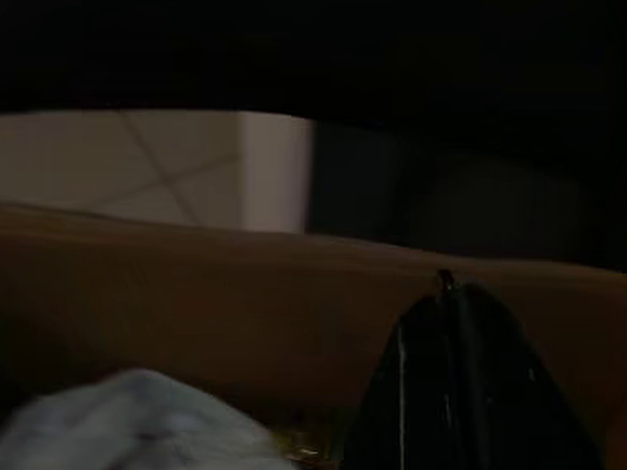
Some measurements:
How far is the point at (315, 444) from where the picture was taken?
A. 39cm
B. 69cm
A

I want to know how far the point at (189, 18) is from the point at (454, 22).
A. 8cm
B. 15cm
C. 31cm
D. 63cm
B

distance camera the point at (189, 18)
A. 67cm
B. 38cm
B

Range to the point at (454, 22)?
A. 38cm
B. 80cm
A

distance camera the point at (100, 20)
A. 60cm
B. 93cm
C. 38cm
C

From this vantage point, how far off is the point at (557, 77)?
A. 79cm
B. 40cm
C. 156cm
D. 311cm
B

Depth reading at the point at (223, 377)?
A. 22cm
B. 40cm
B

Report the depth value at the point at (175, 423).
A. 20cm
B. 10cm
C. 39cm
C

